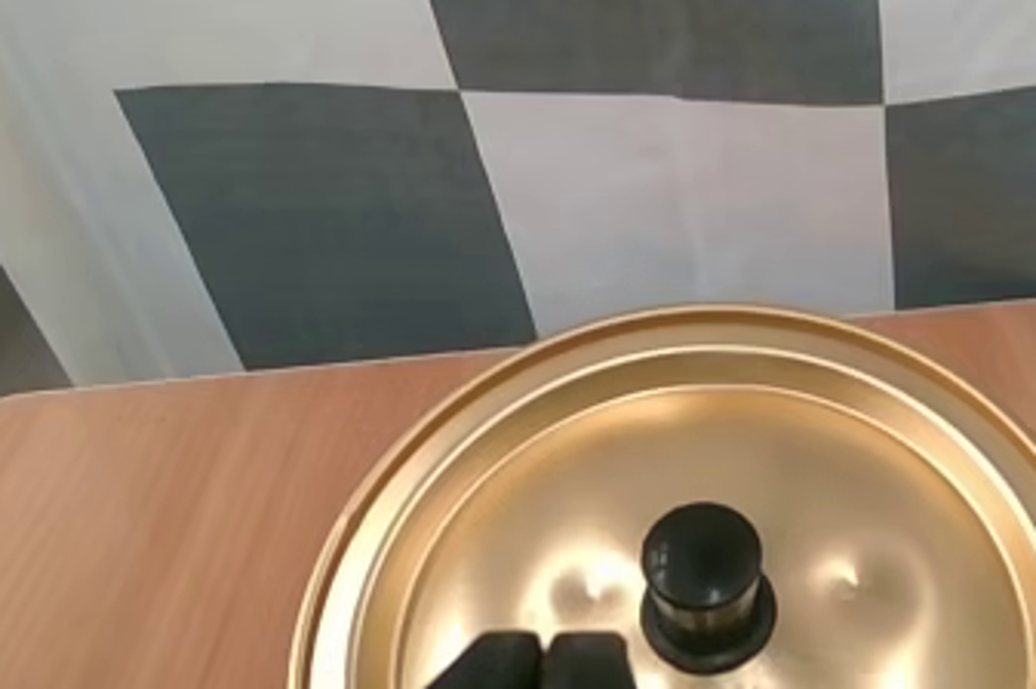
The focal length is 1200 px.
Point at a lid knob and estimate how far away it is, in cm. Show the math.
Pixel: (708, 595)
Endpoints: (707, 502), (707, 672)
Size in the image = 672 - 502 = 170 px
Real size ~ 3.4 cm
Distance from the camera = focal length * real size / size in the image = 1200 * 3.4 / 170 = 24.0 cm
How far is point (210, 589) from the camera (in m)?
0.384
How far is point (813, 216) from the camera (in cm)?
43.9
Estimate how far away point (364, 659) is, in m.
0.250
